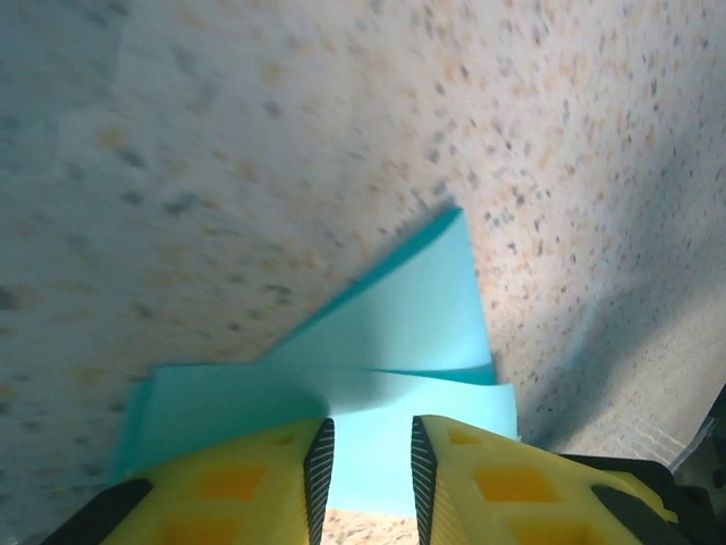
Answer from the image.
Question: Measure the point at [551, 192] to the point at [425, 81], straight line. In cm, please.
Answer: ~5.5 cm.

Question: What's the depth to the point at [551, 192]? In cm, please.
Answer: ~11.2 cm.

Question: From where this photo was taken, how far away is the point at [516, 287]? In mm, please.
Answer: ~120 mm.

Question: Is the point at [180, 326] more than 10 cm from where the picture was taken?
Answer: Nope.

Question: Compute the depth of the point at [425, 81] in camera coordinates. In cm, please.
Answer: ~7.4 cm.

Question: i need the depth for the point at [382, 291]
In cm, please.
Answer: ~8.7 cm.

